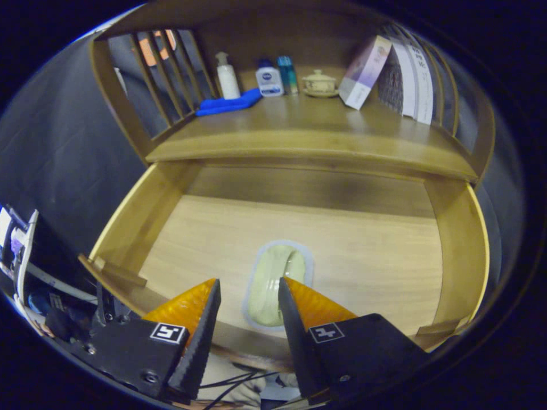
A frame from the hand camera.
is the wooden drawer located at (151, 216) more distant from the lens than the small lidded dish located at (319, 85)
No.
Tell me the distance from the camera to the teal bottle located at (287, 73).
0.337m, roughly.
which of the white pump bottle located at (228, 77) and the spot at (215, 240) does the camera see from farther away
My answer is the white pump bottle located at (228, 77).
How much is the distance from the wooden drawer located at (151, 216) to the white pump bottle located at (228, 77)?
It comes to 0.430m.
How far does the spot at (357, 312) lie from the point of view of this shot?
Roughly 0.180m from the viewpoint.
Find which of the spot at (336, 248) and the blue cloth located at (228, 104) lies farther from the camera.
I think the blue cloth located at (228, 104).
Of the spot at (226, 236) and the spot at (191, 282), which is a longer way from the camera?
The more distant is the spot at (226, 236).
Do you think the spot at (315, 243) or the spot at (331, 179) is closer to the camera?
the spot at (315, 243)
